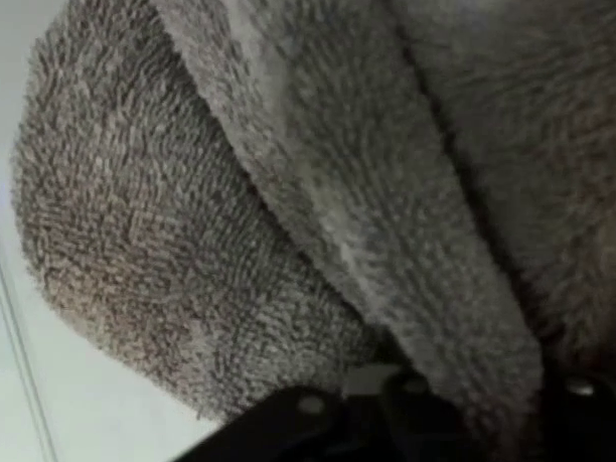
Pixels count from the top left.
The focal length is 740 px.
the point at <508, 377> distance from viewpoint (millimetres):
119
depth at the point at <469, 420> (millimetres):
115
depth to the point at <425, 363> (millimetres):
120
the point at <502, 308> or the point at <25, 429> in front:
point at <502, 308>
